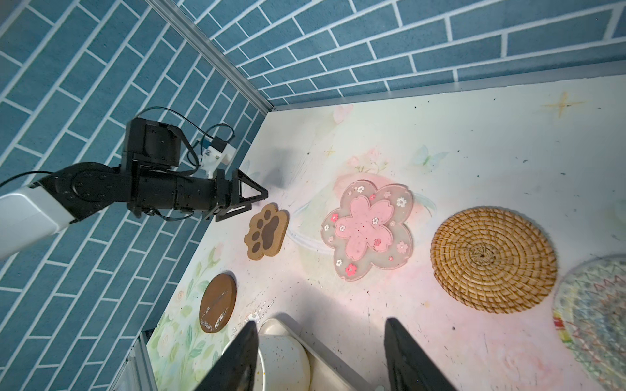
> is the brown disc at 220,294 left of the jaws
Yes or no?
Yes
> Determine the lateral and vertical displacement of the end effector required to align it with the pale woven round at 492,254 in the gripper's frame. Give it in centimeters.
You'd move 19.2 centimeters to the right and 6.7 centimeters down.
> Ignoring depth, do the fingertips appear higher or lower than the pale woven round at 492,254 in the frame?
The fingertips are lower in the frame.
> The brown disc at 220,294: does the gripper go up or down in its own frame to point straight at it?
In the gripper's frame, pointing straight at the brown disc at 220,294 requires the gripper to move down.
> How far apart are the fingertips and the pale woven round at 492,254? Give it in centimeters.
I'd put it at 24.2 centimeters.
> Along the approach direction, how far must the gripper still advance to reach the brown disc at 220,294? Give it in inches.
I'd say 10.8 inches.
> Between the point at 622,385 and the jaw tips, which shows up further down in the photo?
In the photo, the point at 622,385 appears further down.
